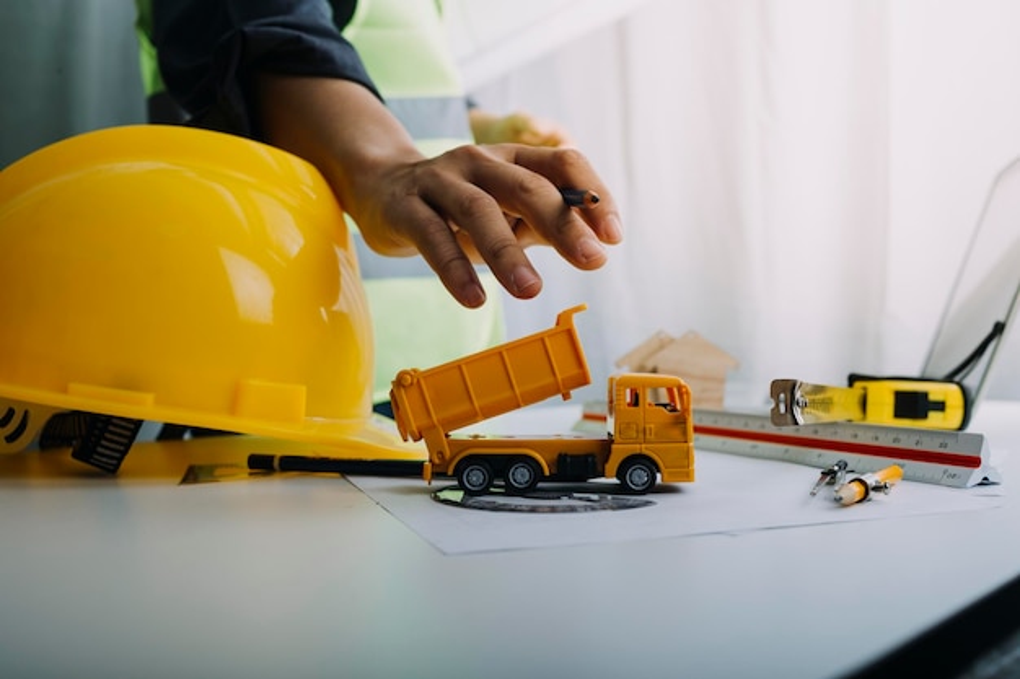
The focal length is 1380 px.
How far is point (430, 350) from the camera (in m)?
1.207
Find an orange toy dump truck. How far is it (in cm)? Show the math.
Position in the image: (536, 380)
Edges: (393, 403), (693, 432)
Size in the image = √((693 - 393)² + (432 - 403)²) = 301 px
True size ≈ 14.7 cm
Depth = focal length × true size / size in the image = 1380 × 14.7 / 301 = 67.4 cm
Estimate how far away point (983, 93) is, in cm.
112.2
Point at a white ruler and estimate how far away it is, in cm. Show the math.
Position in the image: (851, 448)
Edges: (694, 429), (998, 474)
Size in the image = √((998 - 694)² + (474 - 429)²) = 307 px
True size ≈ 16.4 cm
Depth = focal length × true size / size in the image = 1380 × 16.4 / 307 = 73.7 cm
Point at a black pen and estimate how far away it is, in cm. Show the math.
Position in the image: (334, 464)
Edges: (248, 461), (422, 468)
Size in the image = √((422 - 248)² + (468 - 461)²) = 174 px
True size ≈ 9.1 cm
Depth = focal length × true size / size in the image = 1380 × 9.1 / 174 = 72.2 cm
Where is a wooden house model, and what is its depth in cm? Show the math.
Position in the image: (685, 363)
Edges: (634, 347), (725, 378)
Size in the image = √((725 - 634)² + (378 - 347)²) = 96 px
True size ≈ 6.9 cm
Depth = focal length × true size / size in the image = 1380 × 6.9 / 96 = 99.2 cm
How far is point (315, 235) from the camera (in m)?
0.764
